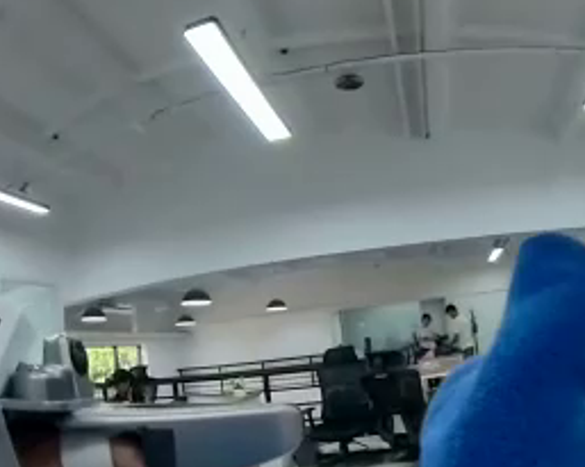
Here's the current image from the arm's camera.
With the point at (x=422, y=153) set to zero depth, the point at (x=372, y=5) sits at -1.24 metres.
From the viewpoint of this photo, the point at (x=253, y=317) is 6.84 metres away.
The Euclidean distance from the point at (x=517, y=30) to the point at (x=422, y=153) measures 1.77 metres.
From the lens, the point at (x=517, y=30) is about 2.37 metres away.
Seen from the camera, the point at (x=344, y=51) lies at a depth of 3.16 metres.
